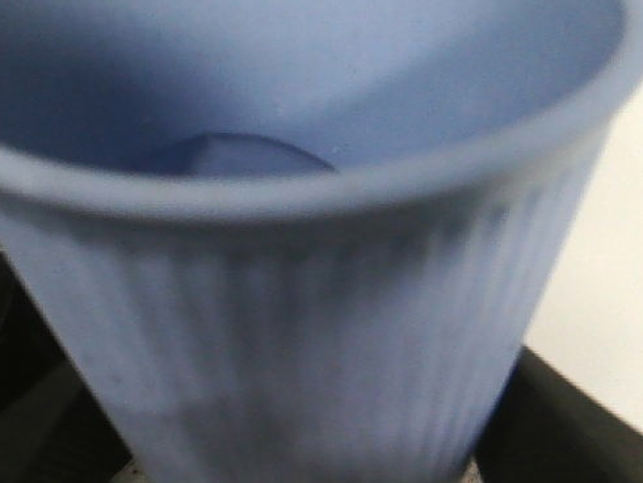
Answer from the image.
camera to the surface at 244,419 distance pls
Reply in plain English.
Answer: 6.9 cm from the camera.
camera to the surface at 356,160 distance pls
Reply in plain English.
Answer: 12.5 cm from the camera.
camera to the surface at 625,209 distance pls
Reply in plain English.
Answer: 34.1 cm from the camera.
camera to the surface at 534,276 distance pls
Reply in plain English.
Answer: 6.9 cm from the camera.
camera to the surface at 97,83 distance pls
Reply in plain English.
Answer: 10.1 cm from the camera.
